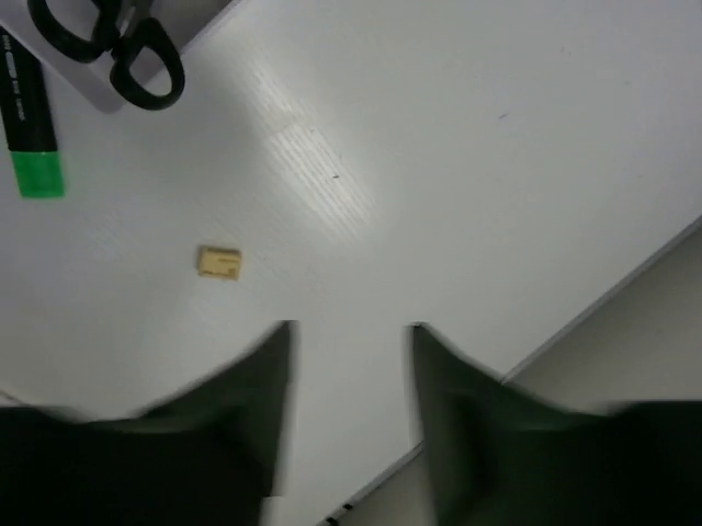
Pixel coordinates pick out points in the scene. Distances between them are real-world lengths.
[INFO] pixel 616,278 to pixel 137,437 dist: 22.6 inches
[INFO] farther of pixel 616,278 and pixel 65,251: pixel 616,278
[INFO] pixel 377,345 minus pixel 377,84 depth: 4.2 inches
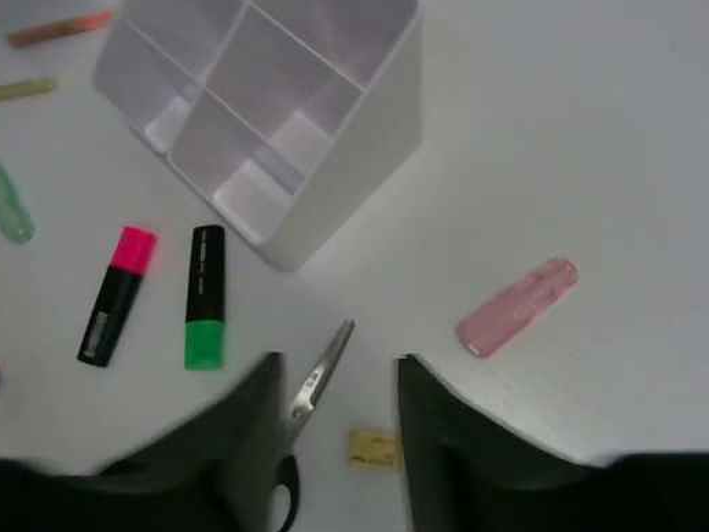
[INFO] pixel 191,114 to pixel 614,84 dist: 11.3 inches
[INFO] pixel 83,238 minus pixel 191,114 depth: 3.4 inches
